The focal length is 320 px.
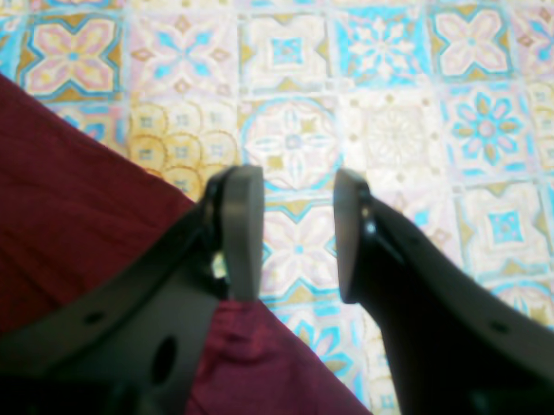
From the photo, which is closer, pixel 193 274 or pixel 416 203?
pixel 193 274

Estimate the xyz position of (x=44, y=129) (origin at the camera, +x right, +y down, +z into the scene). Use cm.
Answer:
(-17.6, -5.9, 24.8)

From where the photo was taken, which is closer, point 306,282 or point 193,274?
point 193,274

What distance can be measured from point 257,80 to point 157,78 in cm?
8.2

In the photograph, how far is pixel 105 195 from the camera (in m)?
0.240

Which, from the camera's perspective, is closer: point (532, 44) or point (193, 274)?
point (193, 274)

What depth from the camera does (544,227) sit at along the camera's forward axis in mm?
257

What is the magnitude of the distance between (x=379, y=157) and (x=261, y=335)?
17.0cm

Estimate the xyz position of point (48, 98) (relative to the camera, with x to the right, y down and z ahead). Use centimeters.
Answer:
(-17.9, -8.6, 25.6)

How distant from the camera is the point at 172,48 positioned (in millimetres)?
271

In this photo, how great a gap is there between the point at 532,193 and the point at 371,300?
263mm

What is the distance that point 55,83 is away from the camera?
0.259 m

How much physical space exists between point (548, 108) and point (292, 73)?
0.240m

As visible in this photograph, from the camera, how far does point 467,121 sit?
0.895 feet

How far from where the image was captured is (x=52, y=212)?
0.776ft

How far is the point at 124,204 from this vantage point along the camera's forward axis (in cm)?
24.0

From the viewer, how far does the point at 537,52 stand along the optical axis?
29.1 cm

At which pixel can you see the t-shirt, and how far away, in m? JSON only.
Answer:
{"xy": [9, 190], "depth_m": 0.239}
